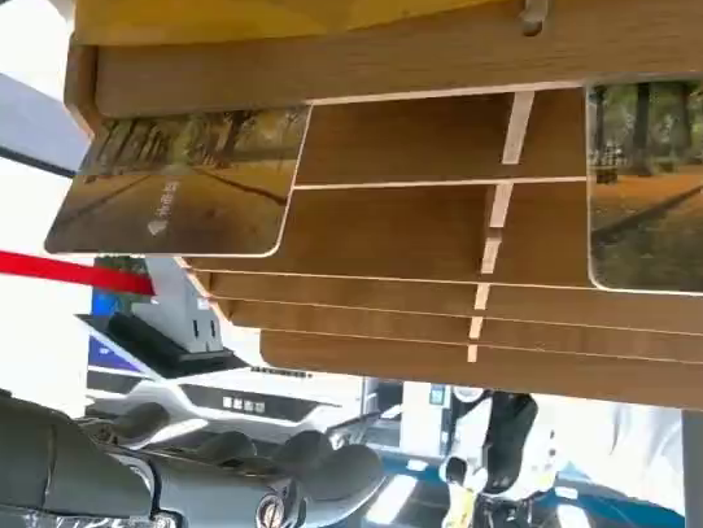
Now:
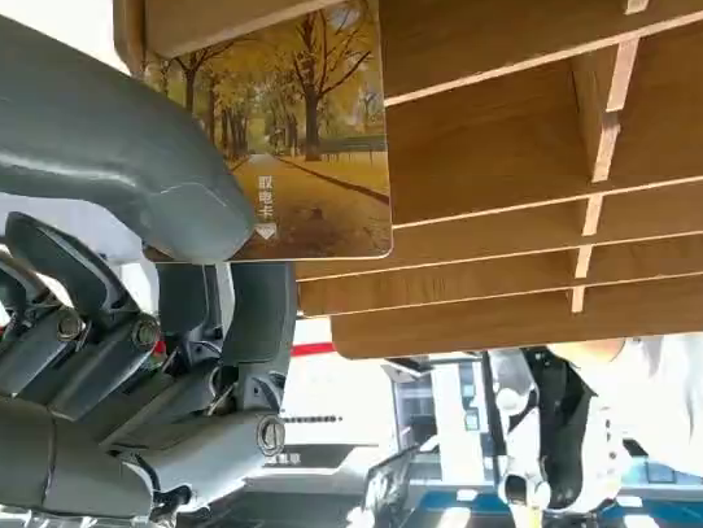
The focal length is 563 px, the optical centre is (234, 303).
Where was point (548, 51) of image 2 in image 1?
[430, 181]
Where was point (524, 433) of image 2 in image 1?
[473, 421]
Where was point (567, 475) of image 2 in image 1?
[506, 464]
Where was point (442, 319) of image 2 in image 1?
[359, 348]
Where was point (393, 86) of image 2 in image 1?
[307, 173]
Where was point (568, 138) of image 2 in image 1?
[471, 227]
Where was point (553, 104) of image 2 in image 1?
[465, 193]
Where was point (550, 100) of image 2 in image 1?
[464, 189]
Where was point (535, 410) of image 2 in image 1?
[488, 400]
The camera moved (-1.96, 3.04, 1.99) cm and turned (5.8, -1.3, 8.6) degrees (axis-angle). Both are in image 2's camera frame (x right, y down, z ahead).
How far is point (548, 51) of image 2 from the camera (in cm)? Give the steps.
Match in image 1: (430, 181)
Lens distortion: small
Corrected for the turn = (430, 181) rotated by (-5.8, 1.3, -8.6) degrees = (424, 210)
Disparity in y = 210 − 51 = 159 px
Pixels from centre = 210 − 303 = -93 px
Depth = (focal length × move down − pixels from centre × move ahead) / disparity = (563 × 3.04 − (-93) × 1.99) / 159 = (1711.52 − (-185.07)) / 159 = 1896.59 / 159 = 11.9 cm
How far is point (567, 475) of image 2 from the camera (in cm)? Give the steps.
Match in image 1: (506, 464)
Lens distortion: small
Corrected for the turn = (506, 464) rotated by (-5.8, 1.3, -8.6) degrees = (557, 484)
Disparity in x = 557 − 567 = -10 px
Pixels from centre = 557 − 234 = 323 px
Depth = (focal length × move right − pixels from centre × move ahead) / disparity = (563 × (-1.96) − 323 × 1.99) / (-10) = (-1103.48 − 642.77) / (-10) = -1746.25 / (-10) = 174.6 cm
